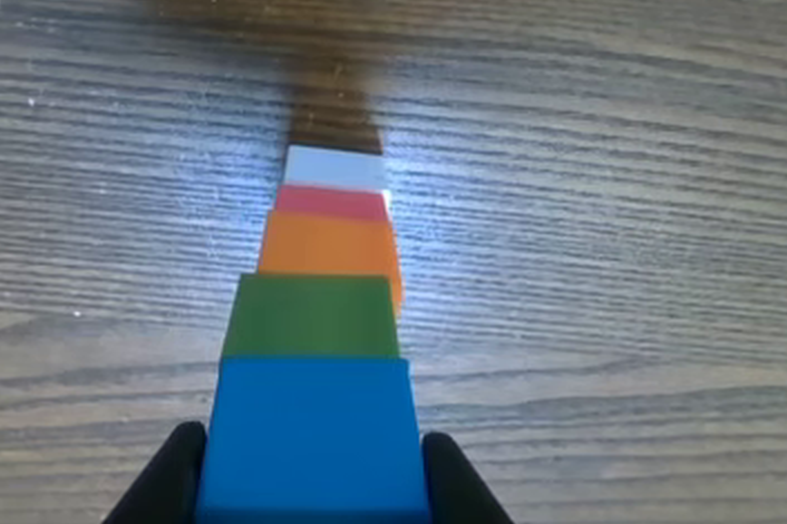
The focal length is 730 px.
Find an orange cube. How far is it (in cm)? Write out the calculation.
Location: (315, 246)
Opposite edges: (266, 230), (398, 266)
Size in the image = √((398 − 266)² + (266 − 230)²) = 137 px
Physical size ≈ 2.7 cm
Distance from the camera = focal length × physical size ÷ size in the image = 730 × 2.7 ÷ 137 = 14.4 cm
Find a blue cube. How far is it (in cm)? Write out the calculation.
Location: (315, 513)
Opposite edges: (199, 498), (426, 498)
Size in the image = 426 − 199 = 227 px
Physical size ≈ 2.4 cm
Distance from the camera = focal length × physical size ÷ size in the image = 730 × 2.4 ÷ 227 = 7.7 cm
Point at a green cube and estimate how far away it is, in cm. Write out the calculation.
Location: (304, 315)
Opposite edges: (233, 315), (393, 317)
Size in the image = √((393 − 233)² + (317 − 315)²) = 160 px
Physical size ≈ 2.5 cm
Distance from the camera = focal length × physical size ÷ size in the image = 730 × 2.5 ÷ 160 = 11.4 cm
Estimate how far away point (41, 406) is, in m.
0.235
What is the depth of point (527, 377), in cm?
22.6
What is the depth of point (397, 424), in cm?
8.6
